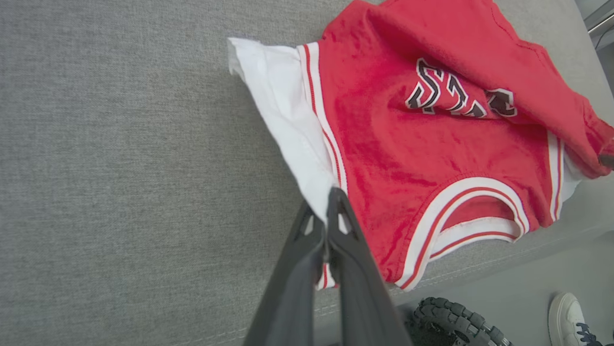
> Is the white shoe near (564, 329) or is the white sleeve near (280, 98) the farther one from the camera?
white shoe
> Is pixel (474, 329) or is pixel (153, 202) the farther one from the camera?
pixel (474, 329)
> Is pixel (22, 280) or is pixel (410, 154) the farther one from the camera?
pixel (410, 154)
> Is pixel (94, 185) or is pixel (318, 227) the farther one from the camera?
pixel (94, 185)
